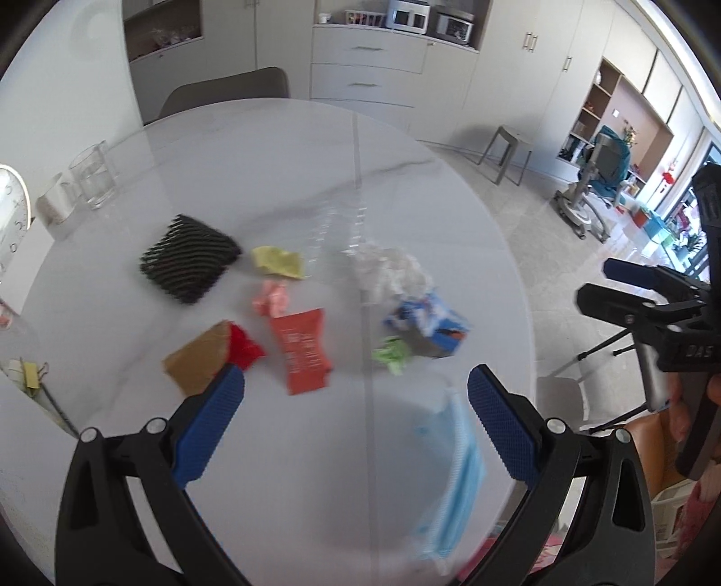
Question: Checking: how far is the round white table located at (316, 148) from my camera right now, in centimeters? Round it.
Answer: Roughly 51 centimeters from the viewpoint.

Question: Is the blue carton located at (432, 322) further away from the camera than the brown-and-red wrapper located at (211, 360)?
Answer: Yes

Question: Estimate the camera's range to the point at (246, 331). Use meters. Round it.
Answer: Estimated at 0.30 meters.

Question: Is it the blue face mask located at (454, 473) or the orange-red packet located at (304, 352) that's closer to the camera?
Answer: The blue face mask sits closer.

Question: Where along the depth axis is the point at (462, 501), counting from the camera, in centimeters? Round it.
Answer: Roughly 18 centimeters from the viewpoint.

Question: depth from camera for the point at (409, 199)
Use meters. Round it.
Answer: Depth: 0.45 meters.

